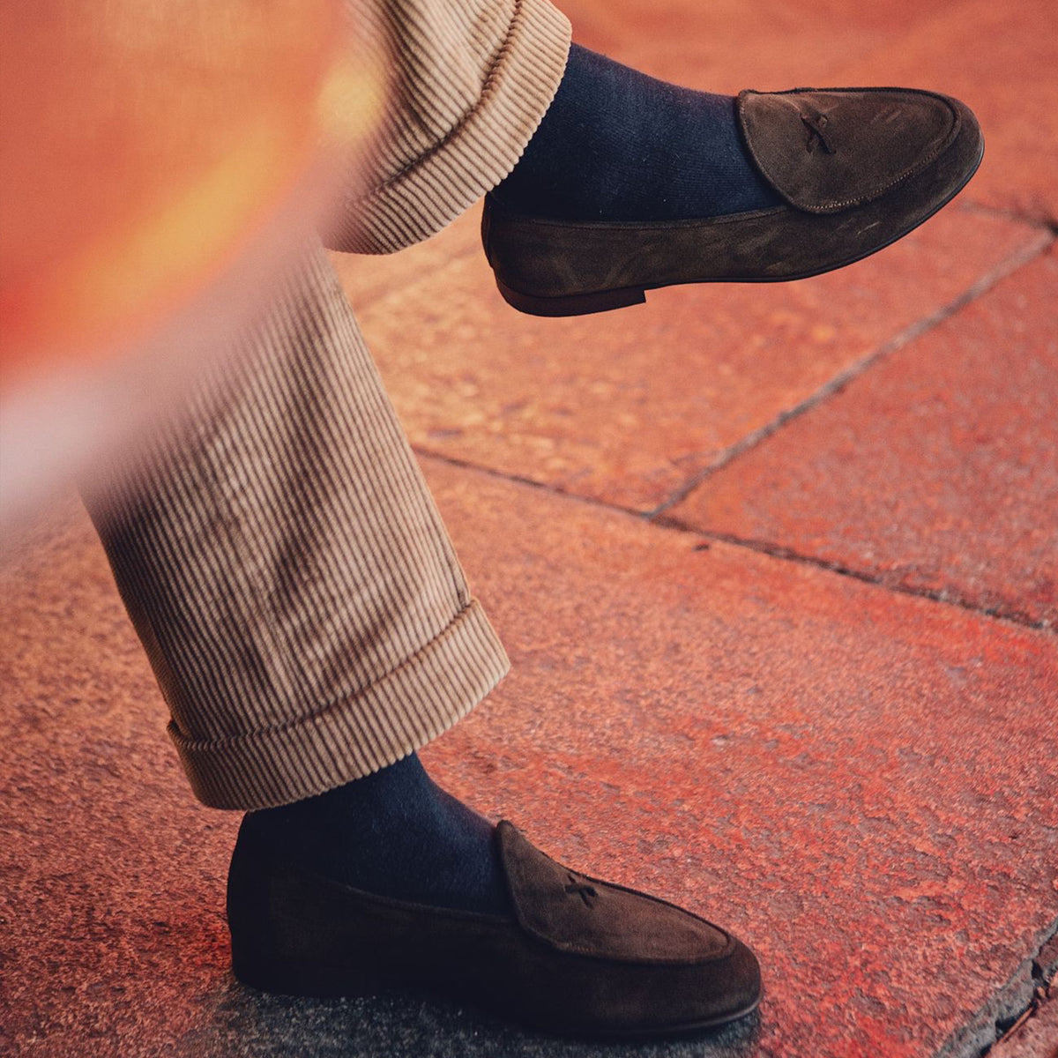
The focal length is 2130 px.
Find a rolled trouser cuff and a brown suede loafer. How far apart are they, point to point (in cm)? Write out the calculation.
Rolled trouser cuff: pixel (353, 724), depth ~ 104.8 cm
Brown suede loafer: pixel (494, 957), depth ~ 116.2 cm
Gap across the image ~ 15.3 cm
Depth gap = 116.2 - 104.8 = 11.4 cm
Distance = sqrt(gap across the image**2 + depth gap**2) = sqrt(15.3**2 + 11.4**2) = 19.1 cm
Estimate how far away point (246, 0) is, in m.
0.948
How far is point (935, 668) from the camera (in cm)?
150.9
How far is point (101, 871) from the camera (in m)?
1.319
